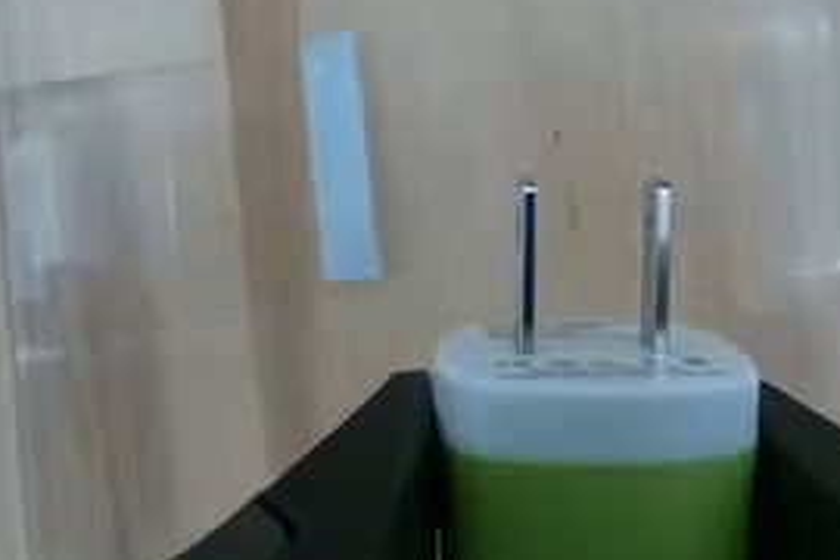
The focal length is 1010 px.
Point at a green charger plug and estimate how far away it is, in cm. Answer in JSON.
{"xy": [595, 409], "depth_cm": 8.3}
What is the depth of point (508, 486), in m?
0.084
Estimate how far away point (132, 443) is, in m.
0.166
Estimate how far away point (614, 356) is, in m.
0.092
